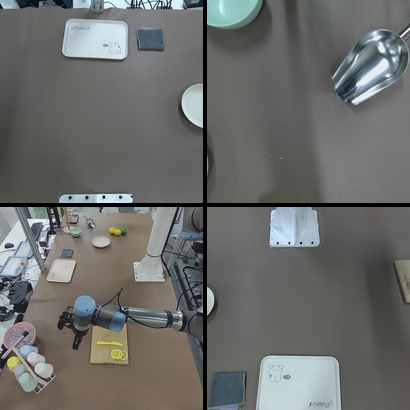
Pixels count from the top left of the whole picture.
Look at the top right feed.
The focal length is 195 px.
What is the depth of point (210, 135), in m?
0.38
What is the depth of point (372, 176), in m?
0.37
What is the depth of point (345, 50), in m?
0.38
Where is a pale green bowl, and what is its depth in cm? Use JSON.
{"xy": [227, 10], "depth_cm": 38.2}
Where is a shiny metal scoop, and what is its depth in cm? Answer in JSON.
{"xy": [372, 65], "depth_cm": 35.5}
